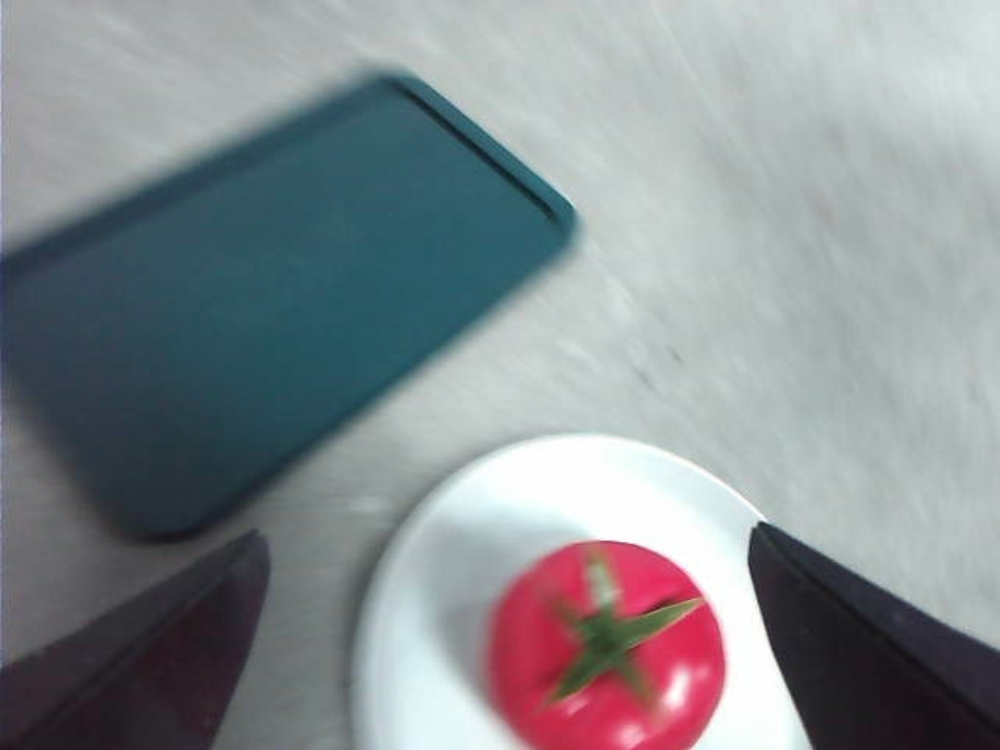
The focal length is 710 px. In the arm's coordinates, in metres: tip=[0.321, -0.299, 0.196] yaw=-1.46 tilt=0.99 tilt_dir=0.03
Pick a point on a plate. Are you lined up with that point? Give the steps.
Plate: at (539, 496)
Spot straight below the gripper: (463, 728)
Error right in the image ≈ 0.030 m
Error up in the image ≈ 0.088 m
Image right, in the arm's axes = (cos(yaw), sin(yaw)) = (cos(-1.46), sin(-1.46)) = (0.111, -0.994)
Image up, in the arm's axes = (-sin(yaw), cos(yaw)) = (0.994, 0.111)
Move = error right · image right + error up · image up = 0.030 · (0.111, -0.994) + 0.088 · (0.994, 0.111) = (0.091, -0.020) m
Target = tip + move = (0.321, -0.299) + (0.091, -0.020) = (0.412, -0.319) m
Length of the move = √(0.091² + (-0.020)²) = 0.093 m
Lined up (within 0.02 m)? 0.093 ≥ 0.02, so no
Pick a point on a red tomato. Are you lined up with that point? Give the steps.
Red tomato: at (605, 657)
Spot straight below the gripper: (463, 728)
Error right in the image ≈ 0.040 m
Error up in the image ≈ 0.011 m
Image right, in the arm's axes = (cos(yaw), sin(yaw)) = (cos(-1.46), sin(-1.46)) = (0.111, -0.994)
Image up, in the arm's axes = (-sin(yaw), cos(yaw)) = (0.994, 0.111)
Move = error right · image right + error up · image up = 0.040 · (0.111, -0.994) + 0.011 · (0.994, 0.111) = (0.015, -0.039) m
Target = tip + move = (0.321, -0.299) + (0.015, -0.039) = (0.336, -0.338) m
Length of the move = √(0.015² + (-0.039)²) = 0.042 m
Lined up (within 0.02 m)? 0.042 ≥ 0.02, so no
